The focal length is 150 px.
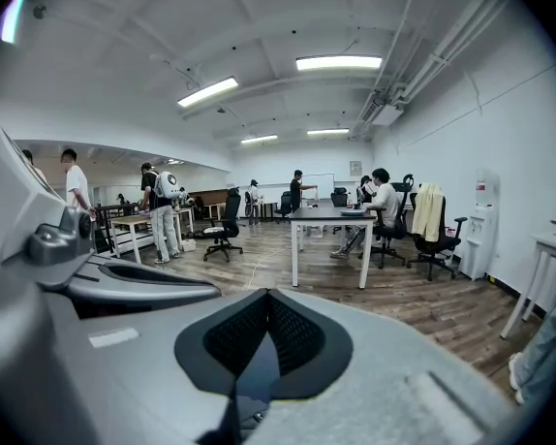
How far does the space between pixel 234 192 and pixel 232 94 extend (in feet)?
7.70

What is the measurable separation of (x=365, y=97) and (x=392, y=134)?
1.22 metres

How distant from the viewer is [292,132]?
177.60 inches

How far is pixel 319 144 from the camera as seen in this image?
4.64 metres

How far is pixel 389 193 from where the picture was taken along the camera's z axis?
62.07 inches

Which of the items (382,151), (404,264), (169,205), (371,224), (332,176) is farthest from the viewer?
(332,176)

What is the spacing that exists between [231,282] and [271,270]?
1.731ft

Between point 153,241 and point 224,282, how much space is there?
242.2 centimetres

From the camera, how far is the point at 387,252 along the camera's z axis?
1.79m

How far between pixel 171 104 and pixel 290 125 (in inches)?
136.01

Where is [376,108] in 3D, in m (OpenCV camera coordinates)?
(2.131, -2.410, 2.296)

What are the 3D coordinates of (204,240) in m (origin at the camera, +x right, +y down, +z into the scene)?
(-1.630, 0.420, 3.034)

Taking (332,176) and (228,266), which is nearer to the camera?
(228,266)

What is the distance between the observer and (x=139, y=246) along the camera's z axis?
2.25 m

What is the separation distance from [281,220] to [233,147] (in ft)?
11.56

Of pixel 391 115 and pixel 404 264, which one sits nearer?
pixel 404 264

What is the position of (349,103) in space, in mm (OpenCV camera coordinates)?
(1865, -3032, 2910)

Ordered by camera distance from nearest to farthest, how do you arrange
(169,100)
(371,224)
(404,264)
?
(371,224)
(404,264)
(169,100)

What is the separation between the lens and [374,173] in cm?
176.0

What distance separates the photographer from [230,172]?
549.3cm

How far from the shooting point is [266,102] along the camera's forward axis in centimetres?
301.8

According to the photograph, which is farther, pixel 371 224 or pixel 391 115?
pixel 391 115

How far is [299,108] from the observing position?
330.0 cm
